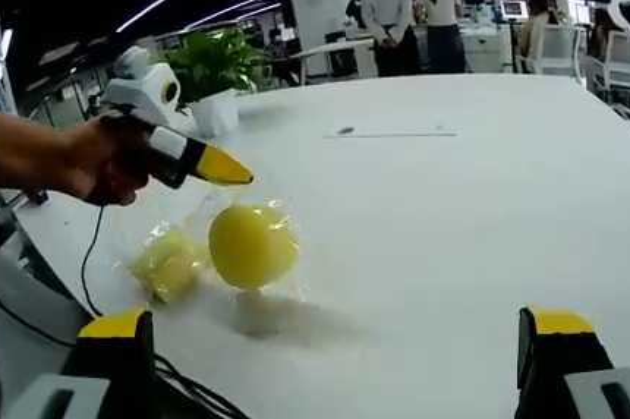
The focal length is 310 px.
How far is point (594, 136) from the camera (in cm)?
45.6
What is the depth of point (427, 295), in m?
0.27
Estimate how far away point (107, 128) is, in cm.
23.1
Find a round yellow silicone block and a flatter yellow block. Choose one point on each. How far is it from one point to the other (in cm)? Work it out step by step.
Round yellow silicone block: pixel (252, 245), depth ≈ 25.3 cm
Flatter yellow block: pixel (166, 264), depth ≈ 32.8 cm
Offset across the image ≈ 14.6 cm
Depth offset = 32.8 - 25.3 = 7.5 cm
Distance = sqrt(offset across the image^2 + depth offset^2) = sqrt(14.6^2 + 7.5^2) = 16.4 cm
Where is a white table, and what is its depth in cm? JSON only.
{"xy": [481, 229], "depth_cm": 33.3}
